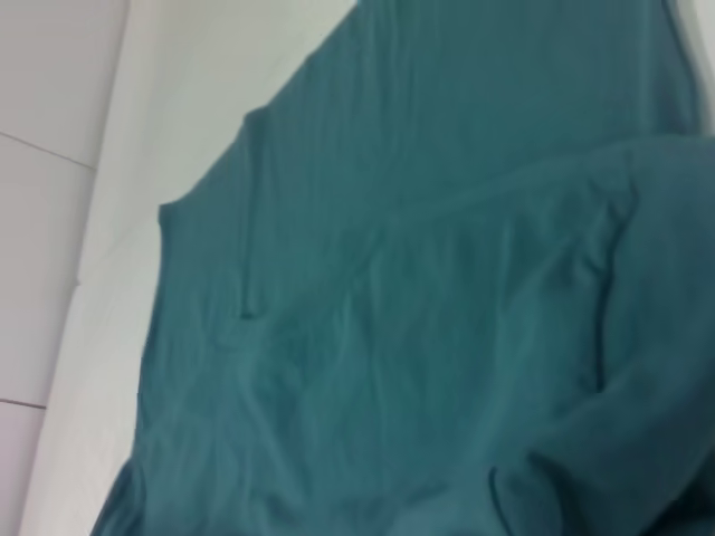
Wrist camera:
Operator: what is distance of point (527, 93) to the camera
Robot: 32.6 cm
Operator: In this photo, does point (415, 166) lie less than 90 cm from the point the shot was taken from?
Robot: yep
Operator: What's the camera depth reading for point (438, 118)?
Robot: 37.4 cm
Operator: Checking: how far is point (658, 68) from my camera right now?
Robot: 27.4 cm
